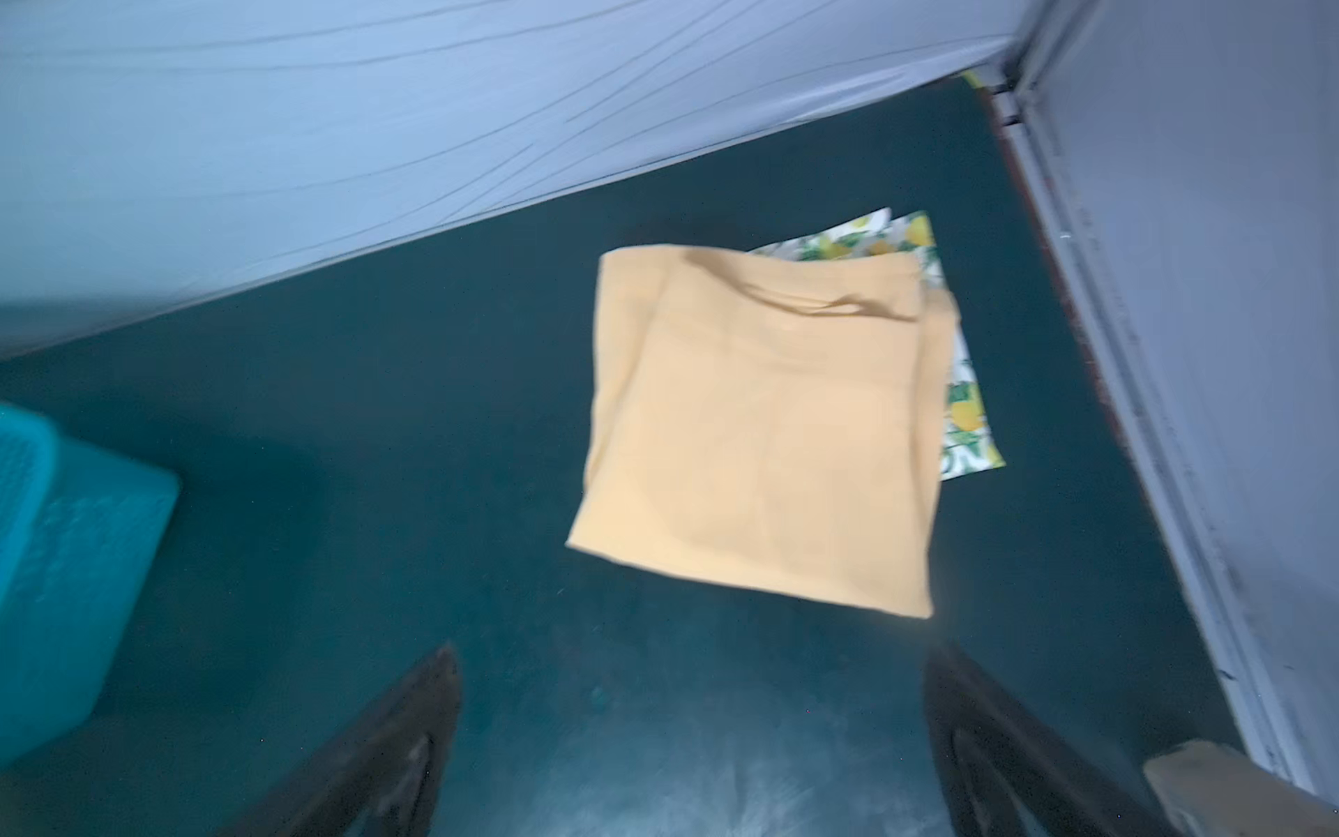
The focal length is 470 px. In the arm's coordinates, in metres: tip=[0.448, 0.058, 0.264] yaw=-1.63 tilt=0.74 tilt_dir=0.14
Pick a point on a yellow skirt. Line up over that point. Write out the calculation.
Yellow skirt: at (761, 434)
Going straight down, the gripper lands at: (743, 578)
Error right in the image ≈ 0.015 m
Error up in the image ≈ 0.086 m
Image right, in the arm's axes = (cos(yaw), sin(yaw)) = (cos(-1.63), sin(-1.63)) = (-0.059, -0.998)
Image up, in the arm's axes = (-sin(yaw), cos(yaw)) = (0.998, -0.059)
Move = error right × image right + error up × image up = 0.015 × (-0.059, -0.998) + 0.086 × (0.998, -0.059) = (0.085, -0.020) m
Goal = tip + move = (0.448, 0.058) + (0.085, -0.020) = (0.533, 0.038) m
Length of the move = √(0.085² + (-0.020)²) = 0.087 m
Lined up before moving (within 0.02 m)? 0.087 ≥ 0.02, so no
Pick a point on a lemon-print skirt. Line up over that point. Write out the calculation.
Lemon-print skirt: at (964, 420)
Going straight down, the gripper lands at: (743, 578)
Error right in the image ≈ 0.153 m
Error up in the image ≈ 0.096 m
Image right, in the arm's axes = (cos(yaw), sin(yaw)) = (cos(-1.63), sin(-1.63)) = (-0.059, -0.998)
Image up, in the arm's axes = (-sin(yaw), cos(yaw)) = (0.998, -0.059)
Move = error right × image right + error up × image up = 0.153 × (-0.059, -0.998) + 0.096 × (0.998, -0.059) = (0.087, -0.158) m
Goal = tip + move = (0.448, 0.058) + (0.087, -0.158) = (0.535, -0.100) m
Length of the move = √(0.087² + (-0.158)²) = 0.180 m
Lined up before moving (within 0.02 m)? 0.180 ≥ 0.02, so no
